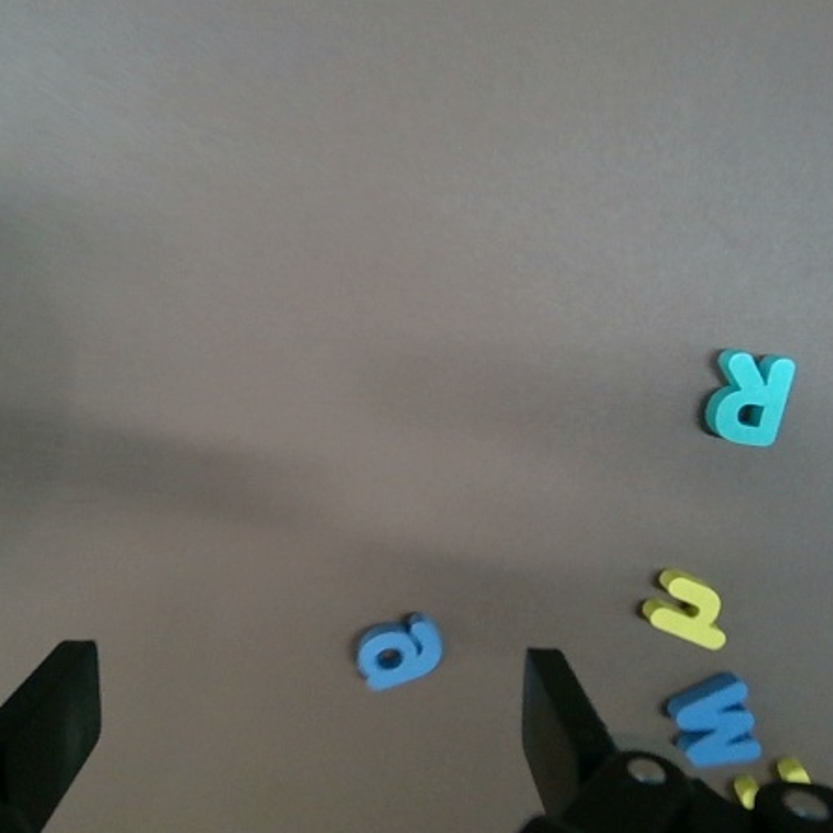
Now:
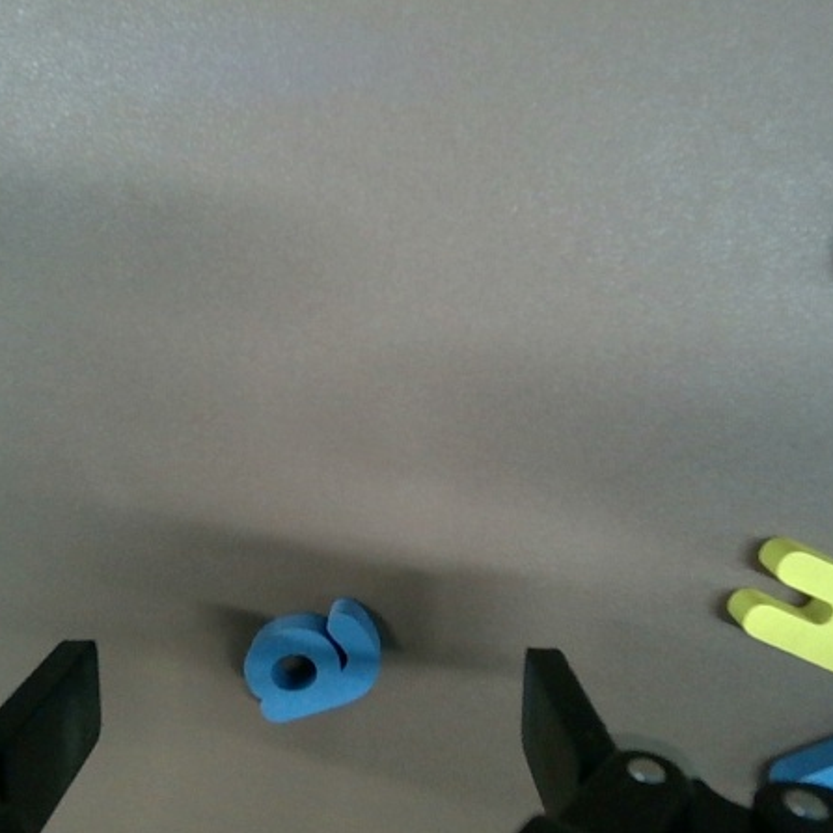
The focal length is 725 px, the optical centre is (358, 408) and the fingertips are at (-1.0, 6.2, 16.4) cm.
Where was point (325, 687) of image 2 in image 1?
[408, 667]
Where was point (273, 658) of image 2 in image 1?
[376, 651]
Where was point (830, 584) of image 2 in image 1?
[697, 595]
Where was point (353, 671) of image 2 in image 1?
[425, 657]
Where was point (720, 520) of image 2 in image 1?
[637, 559]
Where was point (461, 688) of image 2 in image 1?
[489, 665]
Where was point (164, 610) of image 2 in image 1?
[309, 624]
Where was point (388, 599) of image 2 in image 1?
[446, 610]
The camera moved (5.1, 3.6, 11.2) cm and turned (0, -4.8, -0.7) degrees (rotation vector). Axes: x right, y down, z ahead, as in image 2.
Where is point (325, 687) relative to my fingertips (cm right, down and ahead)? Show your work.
In image 1: (408, 667)
Lens distortion: small
With the camera's turn undone = (408, 667) rotated by (0, 4.8, 0.7) degrees = (466, 670)
Parallax in x = 466 - 325 = 141 px
Pixels from centre = 466 - 358 = 108 px
Depth = (focal length · move right - pixels from centre · move ahead) / parallax = (725 · 5.1 - 108 · 11.2) / 141 = (3697.5 - 1209.6) / 141 = 2487.9 / 141 = 17.6 cm
Right of the camera = (x - centre x) · depth / focal length = (325 - 358) · 17.6 / 725 = -0.8 cm
Down from the camera = (y - centre y) · depth / focal length = (687 - 408) · 17.6 / 725 = 6.8 cm
From the fingertips = (right, down, depth) - fingertips = (-0.8, 6.8, 17.6) - (-1.0, 6.2, 16.4) = (0.2, 0.6, 1.2) cm
Between the fingers? maybe
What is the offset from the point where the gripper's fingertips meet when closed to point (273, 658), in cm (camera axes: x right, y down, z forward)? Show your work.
In image 1: (376, 651)
Lens distortion: small
With the camera's turn undone = (376, 651) rotated by (0, 4.8, 0.7) degrees = (434, 653)
Parallax in x = 434 - 273 = 161 px
Pixels from centre = 434 - 358 = 76 px
Depth = (focal length · move right - pixels from centre · move ahead) / parallax = (725 · 5.1 - 76 · 11.2) / 161 = (3697.5 - 851.2) / 161 = 2846.3 / 161 = 17.7 cm
Right of the camera = (x - centre x) · depth / focal length = (273 - 358) · 17.7 / 725 = -2.1 cm
Down from the camera = (y - centre y) · depth / focal length = (658 - 408) · 17.7 / 725 = 6.1 cm
From the fingertips = (right, down, depth) - fingertips = (-2.1, 6.1, 17.7) - (-1.0, 6.2, 16.4) = (-1.1, -0.1, 1.3) cm
Between the fingers? maybe
